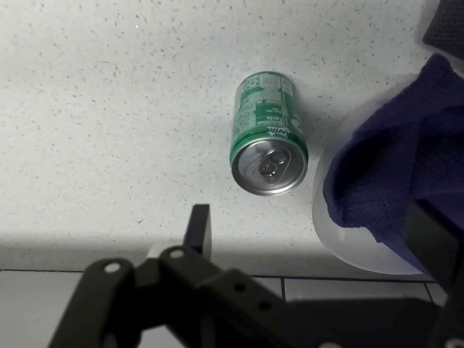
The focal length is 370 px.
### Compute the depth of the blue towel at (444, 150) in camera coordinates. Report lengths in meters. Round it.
0.31

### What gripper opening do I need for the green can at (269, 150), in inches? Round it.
2

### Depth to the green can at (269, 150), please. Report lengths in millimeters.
247

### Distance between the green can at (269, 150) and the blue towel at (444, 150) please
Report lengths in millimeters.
165

